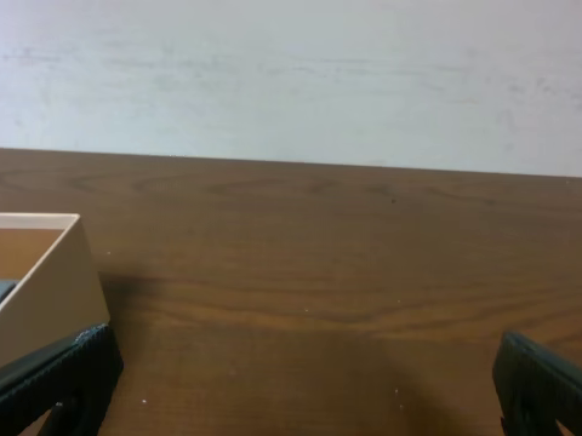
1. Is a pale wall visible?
yep
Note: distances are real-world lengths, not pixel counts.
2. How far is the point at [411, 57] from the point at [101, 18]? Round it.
approx. 42 cm
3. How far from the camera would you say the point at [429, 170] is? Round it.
approx. 60 cm
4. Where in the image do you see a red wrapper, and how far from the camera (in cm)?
No red wrapper in view, so I can't say.
